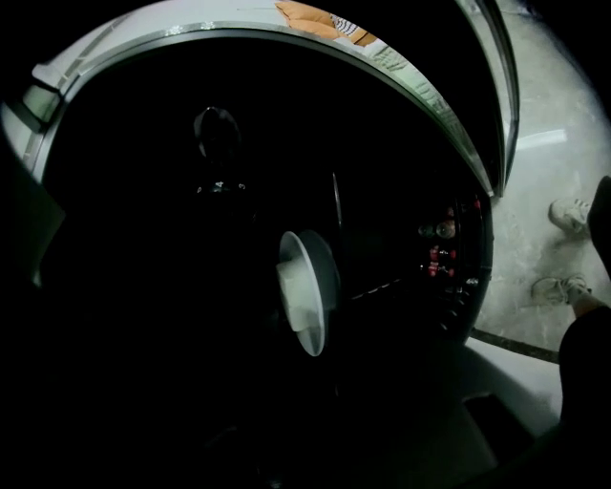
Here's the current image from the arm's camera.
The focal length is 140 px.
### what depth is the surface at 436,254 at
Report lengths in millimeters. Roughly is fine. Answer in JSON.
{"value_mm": 428}

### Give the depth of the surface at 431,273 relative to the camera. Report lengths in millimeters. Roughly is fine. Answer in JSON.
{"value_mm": 443}

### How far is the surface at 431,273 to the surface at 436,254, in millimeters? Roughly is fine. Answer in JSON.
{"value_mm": 76}

